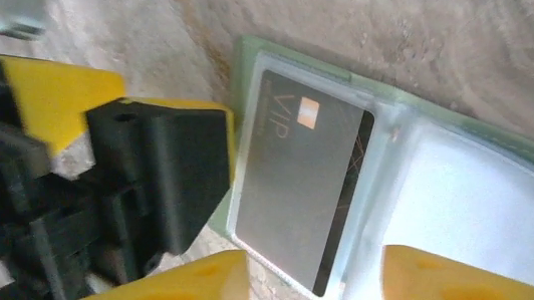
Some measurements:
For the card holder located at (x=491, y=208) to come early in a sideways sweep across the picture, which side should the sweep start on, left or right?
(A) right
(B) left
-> A
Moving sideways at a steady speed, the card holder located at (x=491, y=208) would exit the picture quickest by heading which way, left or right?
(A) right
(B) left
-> A
